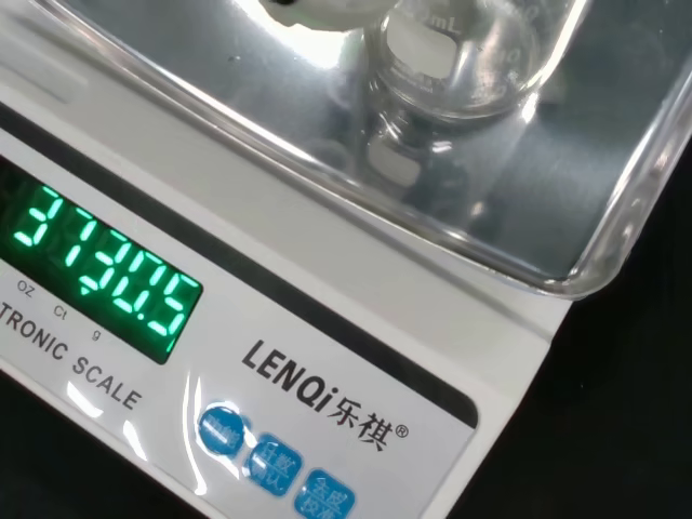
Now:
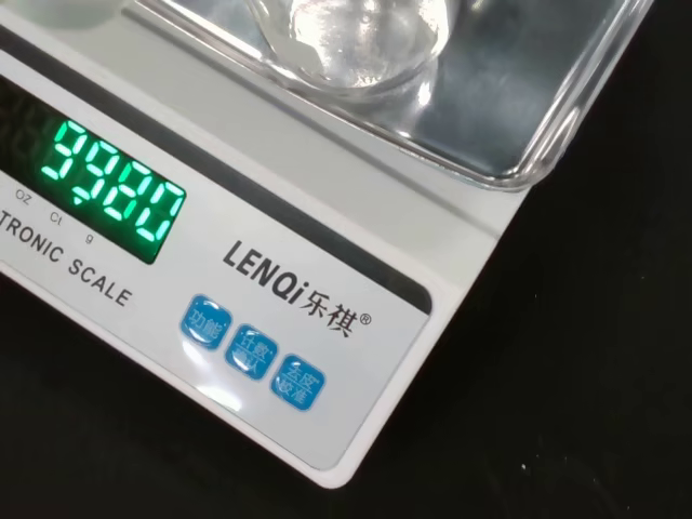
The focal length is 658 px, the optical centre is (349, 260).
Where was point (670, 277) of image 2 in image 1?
out of view
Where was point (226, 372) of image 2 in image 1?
[243, 486]
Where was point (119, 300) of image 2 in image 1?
[127, 402]
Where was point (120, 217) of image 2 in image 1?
[130, 309]
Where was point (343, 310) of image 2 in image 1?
[376, 421]
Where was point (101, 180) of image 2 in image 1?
[110, 269]
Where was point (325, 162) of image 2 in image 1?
[356, 255]
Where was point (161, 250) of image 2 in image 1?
[175, 347]
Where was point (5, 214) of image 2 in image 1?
[6, 307]
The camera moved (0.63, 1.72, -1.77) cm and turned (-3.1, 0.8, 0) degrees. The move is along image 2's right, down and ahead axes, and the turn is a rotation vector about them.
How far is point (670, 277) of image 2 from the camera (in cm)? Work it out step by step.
Same point in image 1: out of view, so can't triangulate
Depth by eye: about 24.6 cm
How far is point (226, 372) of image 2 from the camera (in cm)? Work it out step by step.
Same point in image 1: (243, 486)
Lens distortion: small
With the camera's turn undone = (243, 486) rotated by (3.1, -0.8, 0) degrees = (235, 447)
Shift in y = 447 - 372 = 75 px
Pixels from centre = 447 - 260 = 187 px
Depth = (focal length * move down - pixels from centre * move ahead) / shift = (658 * 1.72 - 187 * (-1.77)) / 75 = (1131.76 - (-330.99)) / 75 = 1462.75 / 75 = 19.5 cm
